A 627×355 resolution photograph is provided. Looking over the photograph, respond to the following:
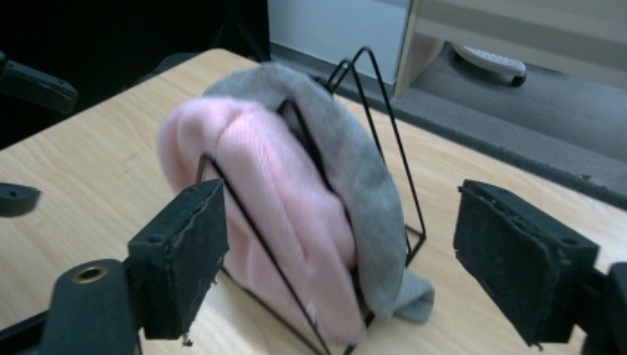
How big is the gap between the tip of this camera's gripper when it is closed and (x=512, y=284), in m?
0.056

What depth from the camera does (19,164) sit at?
1.350ft

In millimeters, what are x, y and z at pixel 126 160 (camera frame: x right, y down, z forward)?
(-242, -22, 415)

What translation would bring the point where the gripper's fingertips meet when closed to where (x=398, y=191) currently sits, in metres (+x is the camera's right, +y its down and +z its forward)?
(0.093, 0.010, 0.268)

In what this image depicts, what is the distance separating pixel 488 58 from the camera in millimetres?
1591

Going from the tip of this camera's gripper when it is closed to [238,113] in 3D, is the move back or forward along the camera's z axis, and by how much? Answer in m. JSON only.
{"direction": "forward", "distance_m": 0.043}

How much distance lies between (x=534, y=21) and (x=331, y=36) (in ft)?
2.671

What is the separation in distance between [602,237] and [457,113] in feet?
4.005

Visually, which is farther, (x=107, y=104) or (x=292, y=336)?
(x=107, y=104)

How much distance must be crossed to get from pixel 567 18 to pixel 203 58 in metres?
1.116

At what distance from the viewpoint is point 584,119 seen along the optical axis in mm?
1418

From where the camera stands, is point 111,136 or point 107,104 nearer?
point 111,136

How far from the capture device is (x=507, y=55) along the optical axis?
3.813 ft

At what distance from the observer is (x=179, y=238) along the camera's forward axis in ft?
0.221

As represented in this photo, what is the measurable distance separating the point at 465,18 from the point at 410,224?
1138 millimetres

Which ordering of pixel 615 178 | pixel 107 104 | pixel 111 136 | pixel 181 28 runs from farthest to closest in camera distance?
pixel 181 28, pixel 615 178, pixel 107 104, pixel 111 136

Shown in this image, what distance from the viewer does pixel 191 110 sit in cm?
15.5

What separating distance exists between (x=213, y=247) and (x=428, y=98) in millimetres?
1606

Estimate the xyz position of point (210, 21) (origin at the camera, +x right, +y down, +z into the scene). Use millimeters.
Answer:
(-480, -733, 1504)

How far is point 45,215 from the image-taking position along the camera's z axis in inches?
14.03

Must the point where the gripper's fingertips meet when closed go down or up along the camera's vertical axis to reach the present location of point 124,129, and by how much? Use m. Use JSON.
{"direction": "up", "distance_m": 0.075}

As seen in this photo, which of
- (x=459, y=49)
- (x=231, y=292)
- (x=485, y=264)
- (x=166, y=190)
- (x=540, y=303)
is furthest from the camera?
(x=459, y=49)

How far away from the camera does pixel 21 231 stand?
13.49 inches

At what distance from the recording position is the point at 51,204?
0.367 m

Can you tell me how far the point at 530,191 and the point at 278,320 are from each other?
0.324 m

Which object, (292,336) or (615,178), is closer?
(292,336)

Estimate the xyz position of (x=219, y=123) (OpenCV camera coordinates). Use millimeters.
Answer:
(-43, -25, 150)
